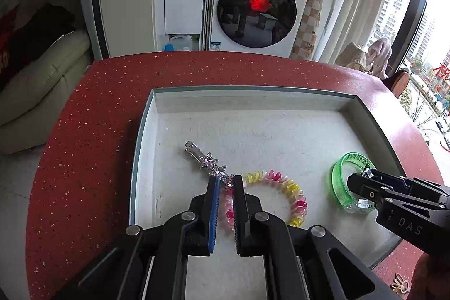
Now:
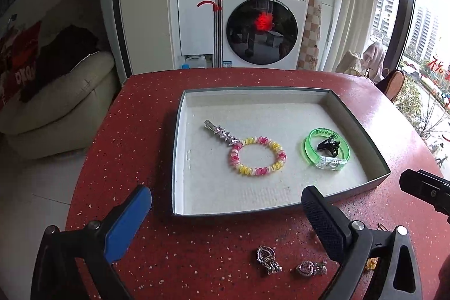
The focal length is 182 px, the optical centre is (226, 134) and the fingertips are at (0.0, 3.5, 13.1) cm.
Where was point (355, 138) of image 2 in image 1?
[385, 165]
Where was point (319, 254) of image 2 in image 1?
out of view
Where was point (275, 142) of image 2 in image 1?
[293, 182]
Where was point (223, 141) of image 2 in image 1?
[213, 181]
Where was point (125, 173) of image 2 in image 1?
[74, 225]
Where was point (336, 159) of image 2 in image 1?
[372, 202]
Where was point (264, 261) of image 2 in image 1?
out of view
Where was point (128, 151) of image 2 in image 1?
[77, 186]
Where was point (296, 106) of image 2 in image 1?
[313, 114]
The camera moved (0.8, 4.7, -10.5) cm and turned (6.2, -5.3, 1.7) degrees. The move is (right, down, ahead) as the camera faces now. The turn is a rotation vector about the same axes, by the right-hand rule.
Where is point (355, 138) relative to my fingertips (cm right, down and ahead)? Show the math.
Match in image 1: (385, 165)
Lens distortion: too large to triangulate
Estimated depth ≈ 25.5 cm
Right of the camera ≈ 22.3 cm
Down from the camera ≈ 0.8 cm
Offset = (right, down, depth) − fingertips = (22.3, 0.8, 25.5) − (0.0, 3.5, 13.1) = (22.3, -2.7, 12.4) cm
If I closed now, would that point be between the fingertips? no
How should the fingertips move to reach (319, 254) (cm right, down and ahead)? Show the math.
Match in image 1: out of view, so can't triangulate
Estimated depth ≈ 14.6 cm
Right of the camera ≈ 10.2 cm
Down from the camera ≈ 13.1 cm
Offset = (right, down, depth) − fingertips = (10.2, 13.1, 14.6) − (0.0, 3.5, 13.1) = (10.2, 9.6, 1.5) cm
If I closed now, would that point be between the fingertips? no
